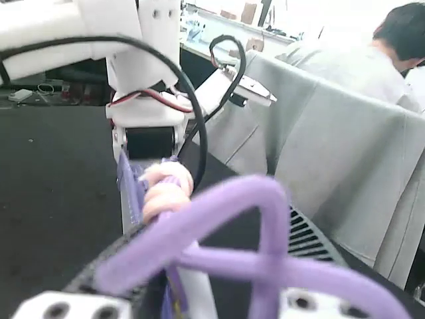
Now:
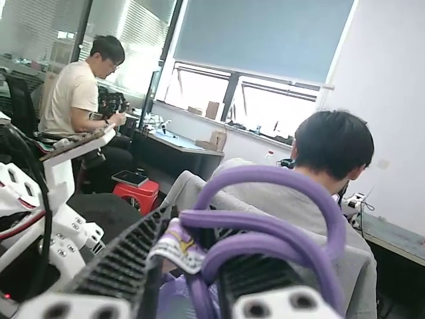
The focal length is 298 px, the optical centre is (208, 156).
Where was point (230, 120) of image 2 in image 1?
[269, 25]
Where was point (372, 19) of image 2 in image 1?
out of view
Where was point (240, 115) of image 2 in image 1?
[280, 20]
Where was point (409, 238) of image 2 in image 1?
out of view
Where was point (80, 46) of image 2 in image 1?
out of view
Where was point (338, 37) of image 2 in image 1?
out of view
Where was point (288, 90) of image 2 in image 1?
out of view
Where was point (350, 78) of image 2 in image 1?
out of view
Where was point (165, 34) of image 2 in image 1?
out of view
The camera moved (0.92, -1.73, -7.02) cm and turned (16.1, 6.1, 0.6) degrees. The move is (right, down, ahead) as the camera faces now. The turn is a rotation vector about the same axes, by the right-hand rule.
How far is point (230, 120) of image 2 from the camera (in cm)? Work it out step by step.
In image 1: (269, 25)
Lens distortion: small
Without the rotation = (269, 25) rotated by (-16.1, -6.1, -0.6) degrees = (232, 117)
Shift in y = 117 - 120 = -3 px, too small to triangulate
Depth by eye: about 312.5 cm
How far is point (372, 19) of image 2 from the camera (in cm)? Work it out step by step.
In image 1: out of view, so can't triangulate
Depth by eye: about 226.6 cm
